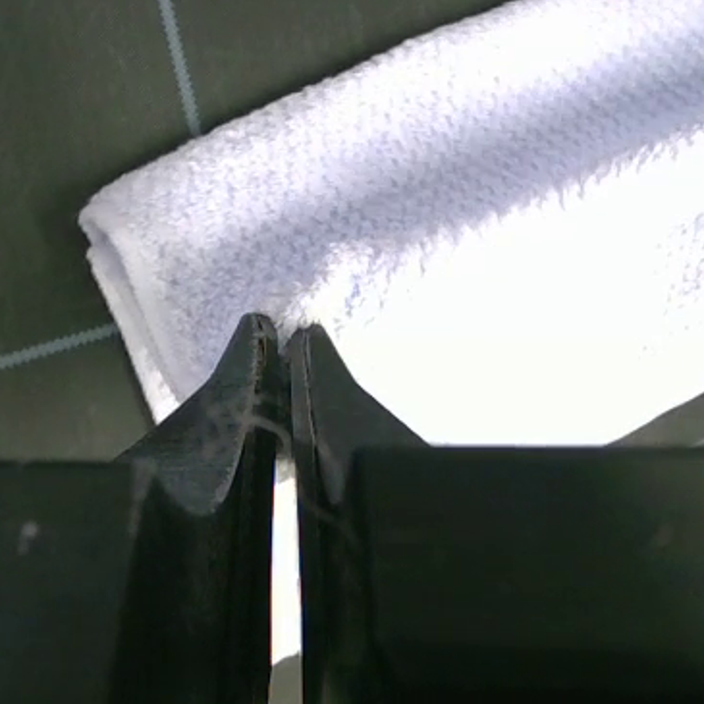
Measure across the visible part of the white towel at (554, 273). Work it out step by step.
True size ~ 14.3 cm
Endpoints: (449, 26), (623, 434)
Apparent size = sqrt((623 - 449)**2 + (434 - 26)**2) = 444 px
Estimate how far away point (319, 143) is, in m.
0.20
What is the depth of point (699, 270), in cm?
25.0
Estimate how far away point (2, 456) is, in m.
0.19
